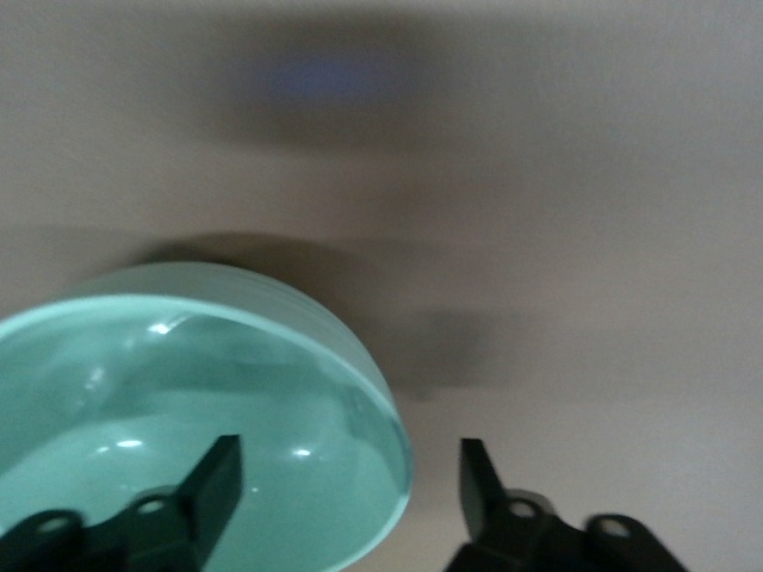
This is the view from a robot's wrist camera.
By how much should the gripper move forward to bring its tips level with the pale green bowl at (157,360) (inches)?

0.3 inches

What is the lateral distance, with direction, from the gripper tips to the pale green bowl?
Options: 2.8 inches to the right | 2.8 inches to the left

2.8 inches to the left

Estimate the vertical offset, in the gripper's frame, from the end-effector axis to the pale green bowl.
Options: 1.3 inches up | 1.3 inches down

1.3 inches up

